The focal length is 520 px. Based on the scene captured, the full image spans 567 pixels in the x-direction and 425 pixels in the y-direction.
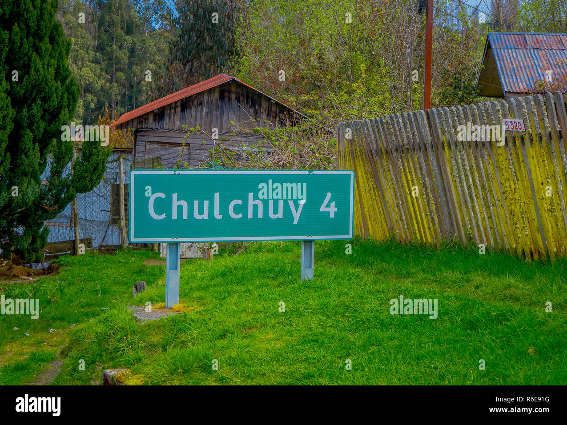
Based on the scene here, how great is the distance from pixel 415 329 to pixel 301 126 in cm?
805

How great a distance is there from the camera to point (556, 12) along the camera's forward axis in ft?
96.4

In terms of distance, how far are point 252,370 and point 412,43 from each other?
1474 cm

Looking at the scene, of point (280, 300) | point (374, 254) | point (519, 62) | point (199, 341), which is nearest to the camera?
point (199, 341)

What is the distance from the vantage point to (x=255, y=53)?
1023 inches

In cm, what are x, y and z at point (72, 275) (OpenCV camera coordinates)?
(-420, 125, 1030)

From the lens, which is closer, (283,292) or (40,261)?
(283,292)

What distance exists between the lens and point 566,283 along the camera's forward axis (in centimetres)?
498

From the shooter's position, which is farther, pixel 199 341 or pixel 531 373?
pixel 199 341

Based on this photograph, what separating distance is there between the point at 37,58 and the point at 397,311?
8.67m

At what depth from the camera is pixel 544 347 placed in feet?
12.4

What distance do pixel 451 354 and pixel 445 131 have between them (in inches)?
140

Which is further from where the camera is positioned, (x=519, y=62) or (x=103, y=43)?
(x=103, y=43)

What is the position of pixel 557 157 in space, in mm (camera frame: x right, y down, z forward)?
(2884, -582, 5440)

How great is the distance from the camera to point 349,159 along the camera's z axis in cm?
862

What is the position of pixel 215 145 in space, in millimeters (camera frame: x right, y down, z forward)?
(-1571, -1535, 11856)

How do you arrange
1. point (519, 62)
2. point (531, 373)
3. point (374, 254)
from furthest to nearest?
point (519, 62)
point (374, 254)
point (531, 373)

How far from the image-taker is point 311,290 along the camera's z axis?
18.6 ft

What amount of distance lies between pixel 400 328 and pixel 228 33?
98.5 ft

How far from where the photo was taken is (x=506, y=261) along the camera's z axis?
5787 millimetres

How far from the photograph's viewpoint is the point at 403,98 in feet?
52.7

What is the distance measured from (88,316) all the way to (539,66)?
18.5 meters

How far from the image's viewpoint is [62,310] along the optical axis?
25.5 ft
